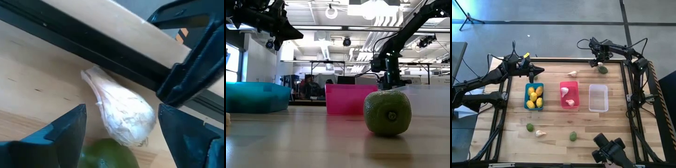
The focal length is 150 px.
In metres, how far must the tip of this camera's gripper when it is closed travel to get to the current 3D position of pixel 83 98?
0.04

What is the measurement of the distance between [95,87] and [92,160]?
0.06m

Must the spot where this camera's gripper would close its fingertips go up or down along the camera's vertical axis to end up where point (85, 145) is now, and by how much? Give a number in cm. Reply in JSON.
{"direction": "down", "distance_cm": 3.7}

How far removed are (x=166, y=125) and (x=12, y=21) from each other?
4.47 inches

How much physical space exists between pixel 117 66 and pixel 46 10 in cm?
5.7

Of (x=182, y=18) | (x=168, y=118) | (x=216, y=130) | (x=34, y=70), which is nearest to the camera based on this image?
(x=216, y=130)

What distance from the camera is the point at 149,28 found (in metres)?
0.12

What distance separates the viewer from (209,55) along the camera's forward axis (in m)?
0.10

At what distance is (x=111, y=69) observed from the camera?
4.40 inches

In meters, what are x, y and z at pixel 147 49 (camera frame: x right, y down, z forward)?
(0.026, -0.025, 0.110)

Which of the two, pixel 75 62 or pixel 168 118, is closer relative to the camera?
pixel 168 118

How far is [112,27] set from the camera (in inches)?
4.05

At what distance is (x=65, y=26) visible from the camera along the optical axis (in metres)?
0.10

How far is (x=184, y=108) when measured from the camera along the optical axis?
0.15m

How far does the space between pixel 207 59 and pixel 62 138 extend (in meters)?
0.10

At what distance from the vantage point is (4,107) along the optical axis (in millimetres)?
116

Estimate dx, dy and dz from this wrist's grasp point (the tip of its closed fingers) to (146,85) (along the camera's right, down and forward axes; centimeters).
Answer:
(1.7, -1.8, 0.9)

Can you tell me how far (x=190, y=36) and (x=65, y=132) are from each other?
12.3 centimetres

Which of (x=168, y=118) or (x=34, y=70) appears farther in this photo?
(x=34, y=70)

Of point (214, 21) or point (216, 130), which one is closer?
point (216, 130)

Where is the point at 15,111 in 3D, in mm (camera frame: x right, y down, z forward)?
(-76, 22, 118)

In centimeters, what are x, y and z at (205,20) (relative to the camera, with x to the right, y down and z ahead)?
(7.2, -4.9, 11.7)

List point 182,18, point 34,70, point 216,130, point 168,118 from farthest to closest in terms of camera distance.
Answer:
point 182,18 > point 34,70 > point 168,118 > point 216,130

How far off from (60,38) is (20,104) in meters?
0.06

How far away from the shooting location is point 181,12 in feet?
0.46

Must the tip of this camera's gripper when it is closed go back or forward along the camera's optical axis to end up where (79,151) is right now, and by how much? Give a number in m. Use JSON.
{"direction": "back", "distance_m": 0.019}

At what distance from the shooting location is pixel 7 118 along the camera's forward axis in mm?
119
